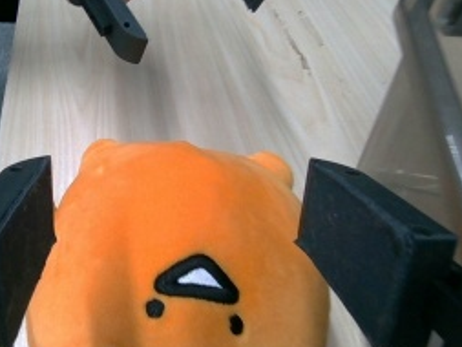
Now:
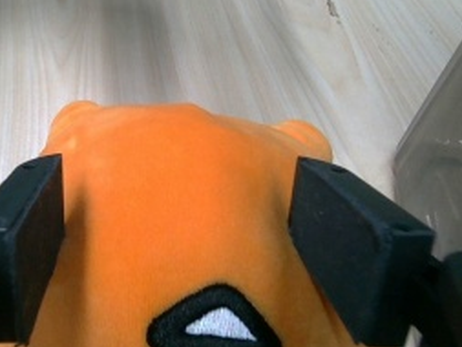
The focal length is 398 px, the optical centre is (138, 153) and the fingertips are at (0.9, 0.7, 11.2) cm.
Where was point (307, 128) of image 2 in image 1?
[274, 158]
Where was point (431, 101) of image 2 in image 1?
[371, 140]
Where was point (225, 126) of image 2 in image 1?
[209, 157]
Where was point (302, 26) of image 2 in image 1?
[279, 77]
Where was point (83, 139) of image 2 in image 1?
[108, 167]
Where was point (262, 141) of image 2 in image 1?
[237, 167]
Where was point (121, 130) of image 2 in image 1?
[135, 160]
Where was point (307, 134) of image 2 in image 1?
[273, 162]
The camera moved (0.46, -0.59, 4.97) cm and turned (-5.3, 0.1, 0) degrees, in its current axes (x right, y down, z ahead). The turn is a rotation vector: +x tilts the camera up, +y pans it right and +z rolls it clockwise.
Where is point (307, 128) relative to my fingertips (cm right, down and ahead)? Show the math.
Match in image 1: (274, 158)
Lens distortion: small
With the camera's turn undone = (274, 158) rotated by (5.3, -0.1, 0) degrees = (274, 121)
Parallax in x = 274 - 307 = -33 px
Pixels from centre = 274 - 138 = 136 px
Depth = (focal length · move right - pixels from centre · move ahead) / parallax = (398 · 0.46 - 136 · 4.97) / (-33) = (183.08 - 675.92) / (-33) = -492.84 / (-33) = 14.9 cm
Right of the camera = (x - centre x) · depth / focal length = (307 - 138) · 14.9 / 398 = 6.3 cm
Down from the camera = (y - centre y) · depth / focal length = (128 - 153) · 14.9 / 398 = -0.9 cm
Offset = (right, down, depth) - fingertips = (6.3, -0.9, 14.9) - (0.9, 0.7, 11.2) = (5.4, -1.6, 3.7) cm
Between the fingers? no
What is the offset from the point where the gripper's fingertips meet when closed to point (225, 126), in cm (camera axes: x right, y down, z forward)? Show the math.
Match in image 1: (209, 157)
Lens distortion: small
With the camera's turn undone = (209, 157) rotated by (5.3, -0.1, 0) degrees = (209, 120)
Parallax in x = 209 - 225 = -16 px
Pixels from centre = 209 - 138 = 71 px
Depth = (focal length · move right - pixels from centre · move ahead) / parallax = (398 · 0.46 - 71 · 4.97) / (-16) = (183.08 - 352.87) / (-16) = -169.79 / (-16) = 10.6 cm
Right of the camera = (x - centre x) · depth / focal length = (225 - 138) · 10.6 / 398 = 2.3 cm
Down from the camera = (y - centre y) · depth / focal length = (126 - 153) · 10.6 / 398 = -0.7 cm
Offset = (right, down, depth) - fingertips = (2.3, -0.7, 10.6) - (0.9, 0.7, 11.2) = (1.4, -1.4, -0.6) cm
Between the fingers? maybe
